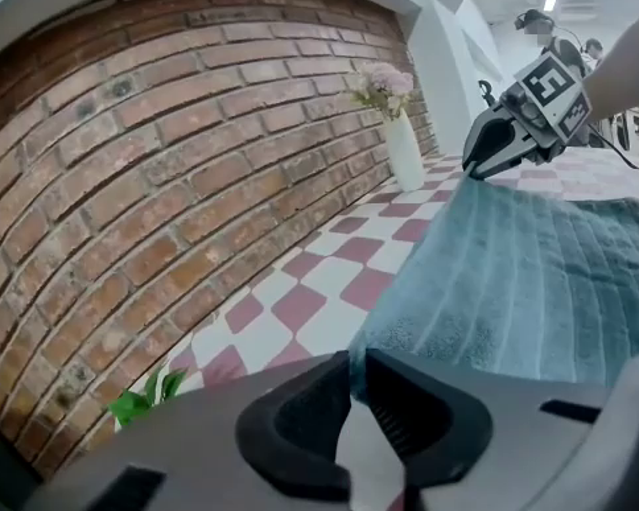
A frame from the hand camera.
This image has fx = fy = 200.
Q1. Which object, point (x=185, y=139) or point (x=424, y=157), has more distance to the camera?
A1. Point (x=424, y=157) lies farther out.

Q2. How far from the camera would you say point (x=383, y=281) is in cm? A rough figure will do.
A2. Maybe 24 cm.

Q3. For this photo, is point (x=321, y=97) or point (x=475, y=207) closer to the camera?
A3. Point (x=475, y=207) is nearer.

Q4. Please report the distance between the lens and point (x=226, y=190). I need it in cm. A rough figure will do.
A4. I'd estimate 36 cm.

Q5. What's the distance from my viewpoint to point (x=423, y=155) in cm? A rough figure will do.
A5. The camera is 74 cm from point (x=423, y=155).

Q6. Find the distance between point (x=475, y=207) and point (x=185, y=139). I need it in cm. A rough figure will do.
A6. ~48 cm

